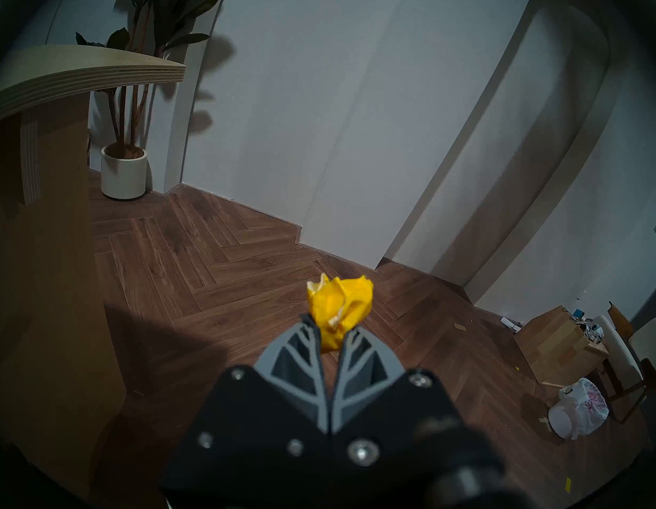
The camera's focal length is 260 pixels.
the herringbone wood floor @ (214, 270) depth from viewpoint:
105 centimetres
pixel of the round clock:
no round clock in this image
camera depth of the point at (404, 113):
111 centimetres
